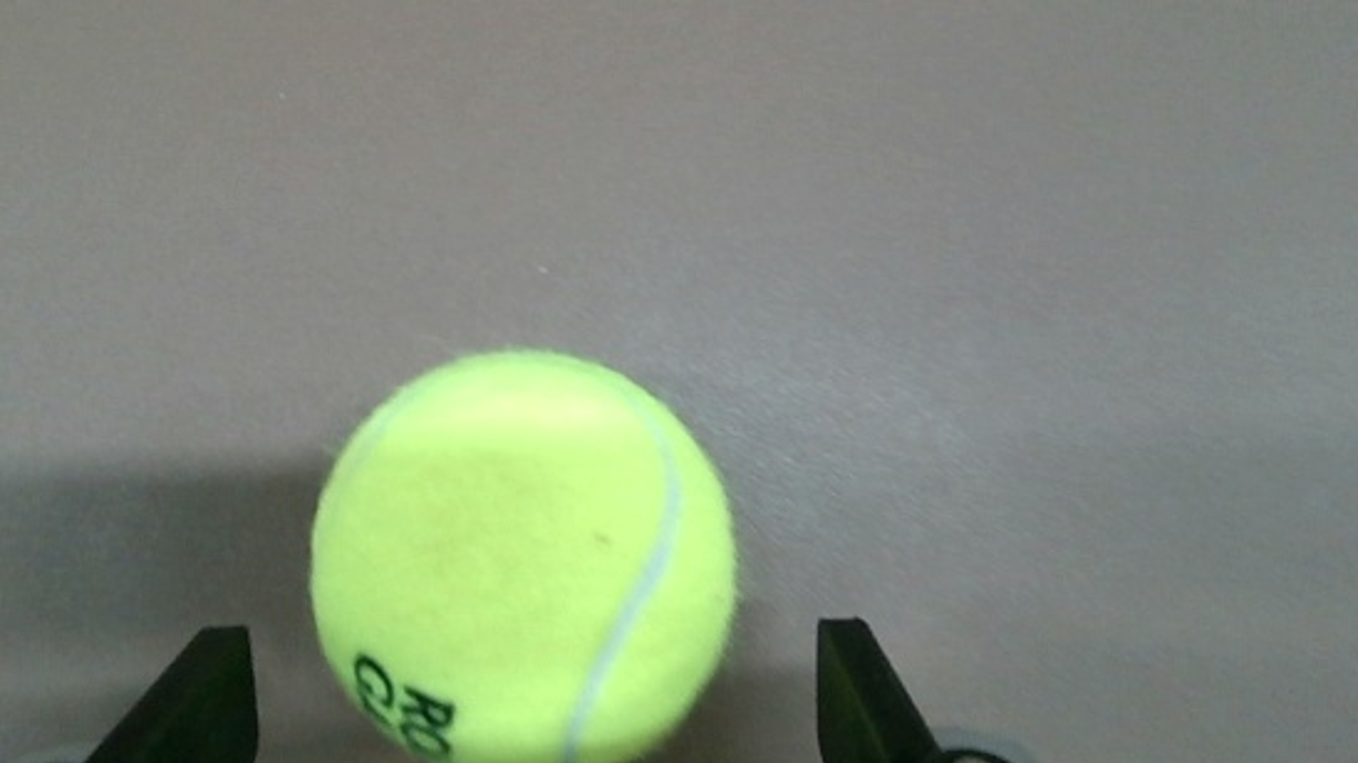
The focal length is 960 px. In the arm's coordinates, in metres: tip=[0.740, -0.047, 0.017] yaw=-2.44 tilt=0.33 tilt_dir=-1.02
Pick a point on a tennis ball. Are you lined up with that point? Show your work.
Tennis ball: pixel (521, 583)
Spot straight below the gripper: (537, 650)
Offset right in the image ≈ -0.001 m
Offset up in the image ≈ 0.014 m
Image right, in the arm's axes = (cos(yaw), sin(yaw)) = (cos(-2.44), sin(-2.44)) = (-0.764, -0.645)
Image up, in the arm's axes = (-sin(yaw), cos(yaw)) = (0.645, -0.764)
Move = offset right × image right + offset up × image up = -0.001 × (-0.764, -0.645) + 0.014 × (0.645, -0.764) = (0.010, -0.010) m
New position = tip + move = (0.740, -0.047) + (0.010, -0.010) = (0.750, -0.057) m
Length of the move = √(0.010² + (-0.010)²) = 0.014 m
Lined up (within 0.02 m)? 0.014 < 0.02, so yes
